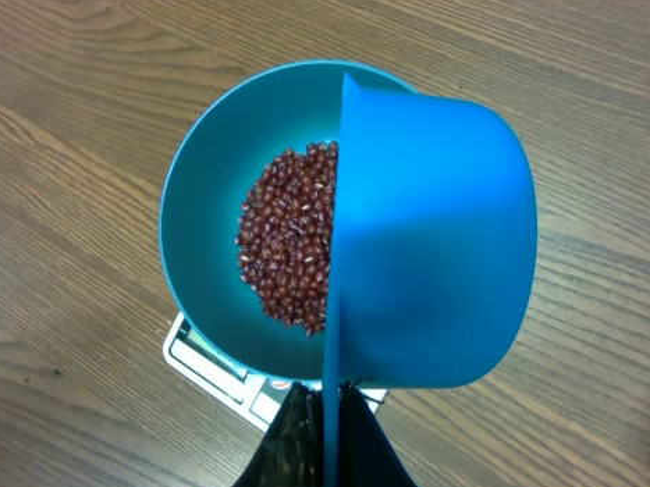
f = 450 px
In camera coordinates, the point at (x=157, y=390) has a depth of 342 mm.
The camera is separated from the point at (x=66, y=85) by 396 mm.
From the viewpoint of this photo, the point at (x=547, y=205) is 304 mm away.
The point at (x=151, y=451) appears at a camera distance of 338 mm.
